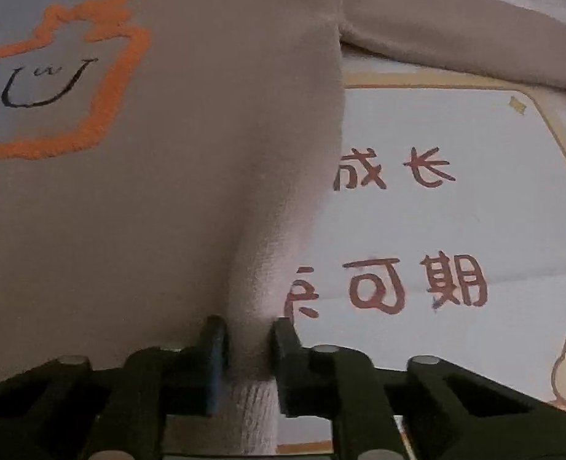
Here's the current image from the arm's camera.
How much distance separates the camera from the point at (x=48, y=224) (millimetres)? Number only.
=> 193
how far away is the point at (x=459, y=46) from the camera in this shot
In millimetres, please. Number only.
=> 273
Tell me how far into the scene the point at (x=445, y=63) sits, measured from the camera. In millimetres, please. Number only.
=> 269
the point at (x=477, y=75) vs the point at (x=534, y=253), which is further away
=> point at (x=477, y=75)
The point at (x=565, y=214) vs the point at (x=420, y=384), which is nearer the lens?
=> point at (x=420, y=384)
